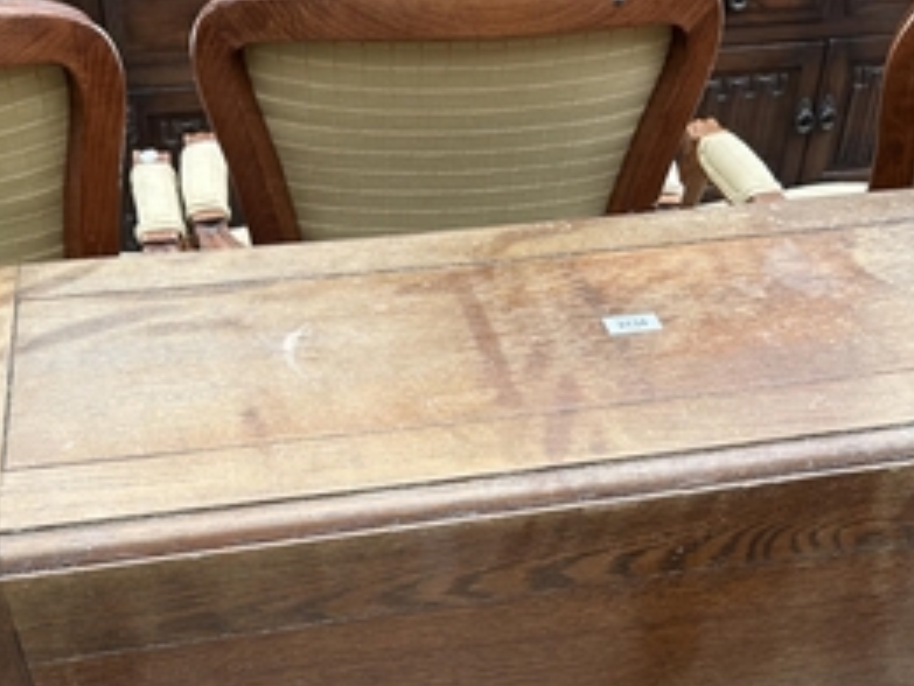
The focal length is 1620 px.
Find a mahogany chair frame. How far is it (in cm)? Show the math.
Pixel: (453, 19)
Endpoints: (194, 68), (719, 26)
Apparent size = √((719 - 194)² + (68 - 26)²) = 527 px
Actual size ≈ 45.1 cm
Distance from the camera = focal length × actual size / apparent size = 1620 × 45.1 / 527 = 138.6 cm
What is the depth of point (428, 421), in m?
1.179
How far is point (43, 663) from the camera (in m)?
1.136
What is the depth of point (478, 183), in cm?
157.2
